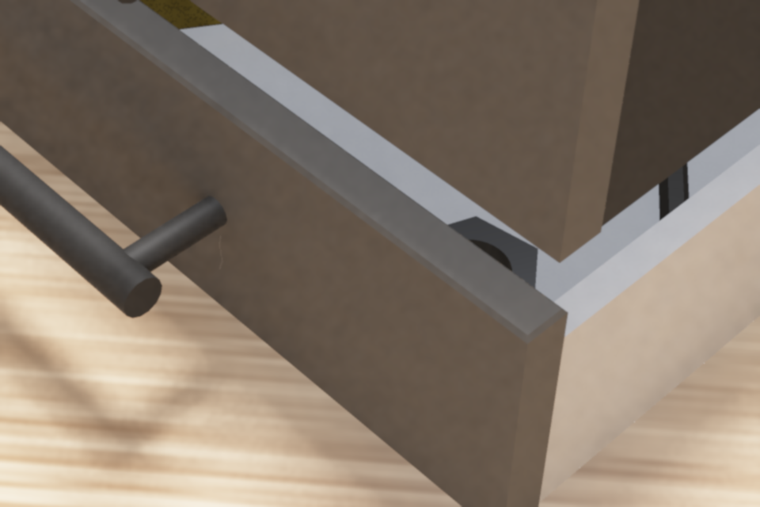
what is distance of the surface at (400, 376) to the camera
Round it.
Approx. 37 cm.

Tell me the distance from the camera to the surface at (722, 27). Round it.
Approx. 32 cm.

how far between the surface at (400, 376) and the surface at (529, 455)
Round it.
Approx. 3 cm.

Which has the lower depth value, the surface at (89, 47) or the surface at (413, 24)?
The surface at (413, 24).

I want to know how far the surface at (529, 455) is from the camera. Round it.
Approx. 36 cm.

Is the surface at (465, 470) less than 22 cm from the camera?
No.

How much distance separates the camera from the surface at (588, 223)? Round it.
Approx. 32 cm.

